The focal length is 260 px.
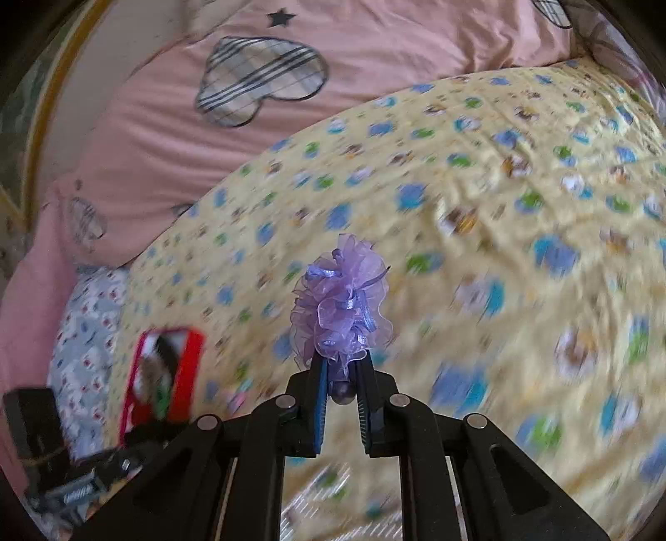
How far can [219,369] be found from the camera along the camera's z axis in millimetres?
277

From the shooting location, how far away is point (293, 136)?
344 mm

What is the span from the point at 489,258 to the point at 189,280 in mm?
429

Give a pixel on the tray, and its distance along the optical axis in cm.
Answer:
(167, 371), 31.7 cm

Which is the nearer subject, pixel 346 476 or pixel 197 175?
pixel 346 476

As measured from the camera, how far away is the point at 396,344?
0.165 meters

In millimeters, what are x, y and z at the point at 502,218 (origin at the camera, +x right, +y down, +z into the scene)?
(123, -50, 158)

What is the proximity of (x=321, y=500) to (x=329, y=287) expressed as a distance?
0.473ft

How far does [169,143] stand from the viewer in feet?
1.100

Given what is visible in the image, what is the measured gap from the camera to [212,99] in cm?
29.6

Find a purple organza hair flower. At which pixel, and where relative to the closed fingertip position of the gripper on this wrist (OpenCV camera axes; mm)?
(341, 308), offset (1, -27, -24)

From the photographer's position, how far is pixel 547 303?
0.377 feet

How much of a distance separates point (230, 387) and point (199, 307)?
0.162 m

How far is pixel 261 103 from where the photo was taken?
0.310 meters

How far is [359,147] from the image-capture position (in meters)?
0.288

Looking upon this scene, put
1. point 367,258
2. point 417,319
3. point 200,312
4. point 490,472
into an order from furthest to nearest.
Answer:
1. point 200,312
2. point 417,319
3. point 367,258
4. point 490,472

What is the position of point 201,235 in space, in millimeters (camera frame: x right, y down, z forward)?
(-239, -86, 399)

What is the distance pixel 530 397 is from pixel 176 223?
0.605 meters

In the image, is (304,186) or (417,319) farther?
(304,186)
